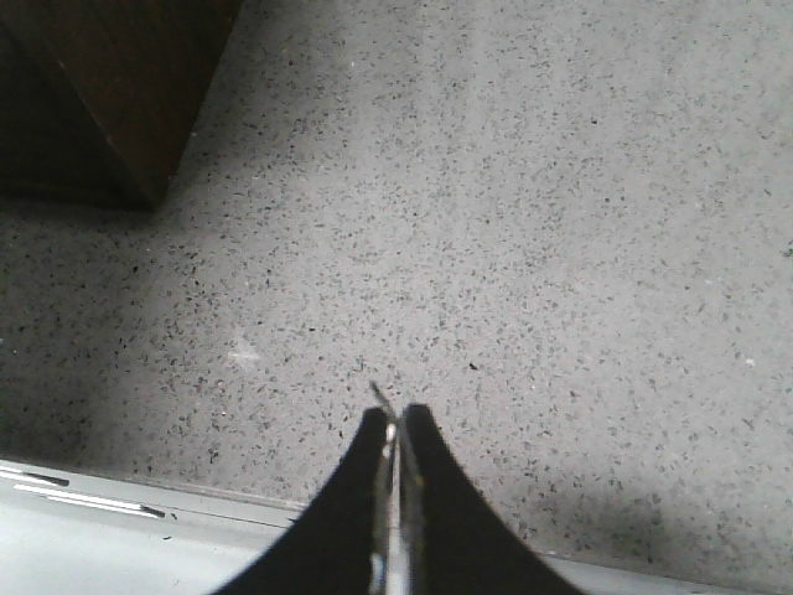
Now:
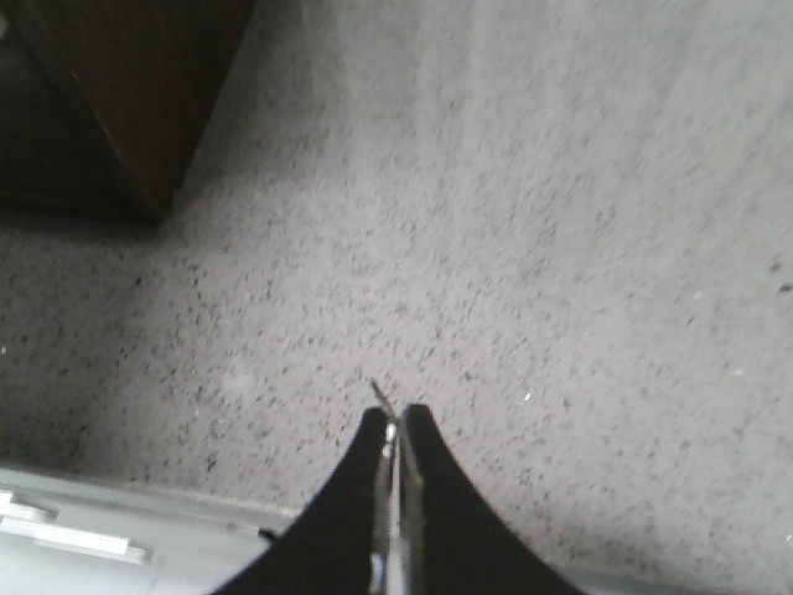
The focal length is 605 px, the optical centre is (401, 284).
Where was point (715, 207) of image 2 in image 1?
[727, 191]
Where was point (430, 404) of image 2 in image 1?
[432, 399]
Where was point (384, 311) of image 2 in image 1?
[386, 300]
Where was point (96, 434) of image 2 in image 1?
[95, 426]
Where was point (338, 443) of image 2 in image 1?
[342, 434]
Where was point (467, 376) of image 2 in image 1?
[472, 366]
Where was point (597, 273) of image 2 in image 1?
[605, 260]
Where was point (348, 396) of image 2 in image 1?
[351, 387]
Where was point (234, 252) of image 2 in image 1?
[233, 239]
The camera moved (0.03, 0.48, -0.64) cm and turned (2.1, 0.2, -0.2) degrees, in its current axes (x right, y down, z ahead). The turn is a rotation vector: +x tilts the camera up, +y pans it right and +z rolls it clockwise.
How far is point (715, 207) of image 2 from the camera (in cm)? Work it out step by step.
Same point in image 1: (727, 191)
Lens distortion: small
Corrected for the turn = (727, 191) rotated by (-2.1, -0.2, 0.2) degrees = (723, 215)
Disparity in x = 723 - 715 = 8 px, too small to triangulate
Estimated depth ~ 30.6 cm
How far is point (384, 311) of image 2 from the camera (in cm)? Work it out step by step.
Same point in image 1: (386, 300)
Lens distortion: small
Corrected for the turn = (386, 300) rotated by (-2.1, -0.2, 0.2) degrees = (384, 322)
Disparity in y = 322 - 311 = 11 px
Pixels from centre = 322 - 284 = 38 px
Depth = (focal length * move down - pixels from centre * move ahead) / disparity = (605 * 0.48 - 38 * (-0.64)) / 11 = (290.4 - (-24.32)) / 11 = 314.72 / 11 = 28.6 cm
